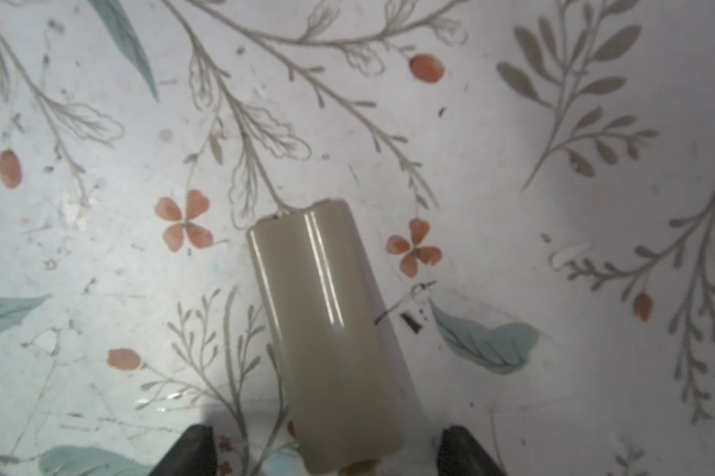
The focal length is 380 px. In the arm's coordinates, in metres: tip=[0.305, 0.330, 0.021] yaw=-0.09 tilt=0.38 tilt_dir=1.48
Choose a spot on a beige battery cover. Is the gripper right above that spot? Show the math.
Beige battery cover: at (327, 335)
Spot straight below the gripper: (324, 449)
Error right in the picture ≈ 0.000 m
Error up in the picture ≈ 0.029 m
Picture right, in the arm's axes = (cos(yaw), sin(yaw)) = (cos(-0.09), sin(-0.09)) = (0.996, -0.090)
Picture up, in the arm's axes = (-sin(yaw), cos(yaw)) = (0.090, 0.996)
Move = error right × picture right + error up × picture up = 0.000 × (0.996, -0.090) + 0.029 × (0.090, 0.996) = (0.003, 0.029) m
New position = tip + move = (0.305, 0.330) + (0.003, 0.029) = (0.308, 0.359) m
Length of the move = √(0.003² + 0.029²) = 0.029 m
Lined up (within 0.02 m)? 0.029 ≥ 0.02, so no
